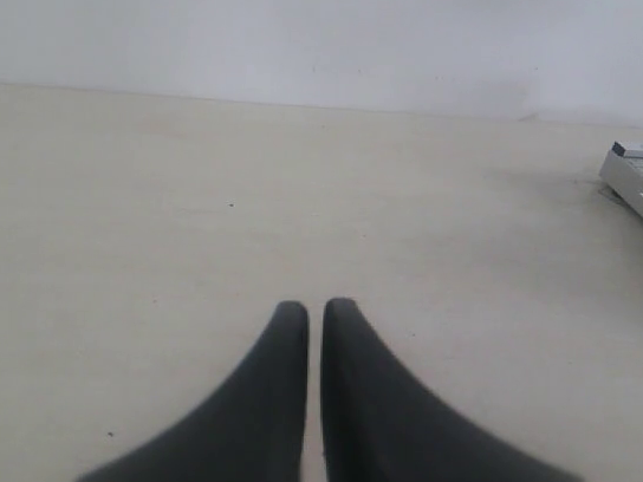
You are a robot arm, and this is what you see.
I want to know how far point <64, 450> is from the camera. A rough figure will do. -> around 291 mm
Point <156, 359> closer than point <415, 199>? -> yes
Next: point <318, 357> or point <488, 410>, which is closer to the camera? -> point <318, 357>
Need the closer of point <50, 319> and point <443, 181> to the camera. -> point <50, 319>
how far apart point <415, 199> and point <50, 319>
A rough figure will do. -> around 315 mm
